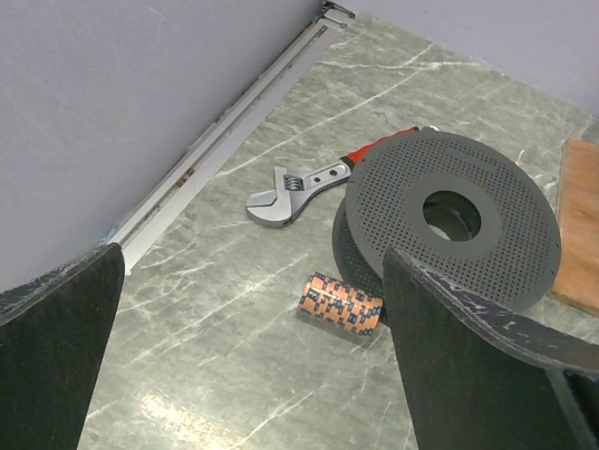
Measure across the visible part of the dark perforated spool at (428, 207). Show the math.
Actual span ≈ 19.6 cm
Endpoints: (348, 188), (559, 240)
Span in the image = √((559 − 348)² + (240 − 188)²) = 217 px
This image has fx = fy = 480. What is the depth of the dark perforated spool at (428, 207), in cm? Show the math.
Depth = focal length × actual span / span in the image = 480 × 19.6 / 217 = 43.4 cm
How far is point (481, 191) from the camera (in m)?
0.458
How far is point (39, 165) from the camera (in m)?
0.374
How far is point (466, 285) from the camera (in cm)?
40.2
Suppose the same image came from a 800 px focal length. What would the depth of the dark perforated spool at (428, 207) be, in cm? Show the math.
Depth = focal length × actual span / span in the image = 800 × 19.6 / 217 = 72.3 cm
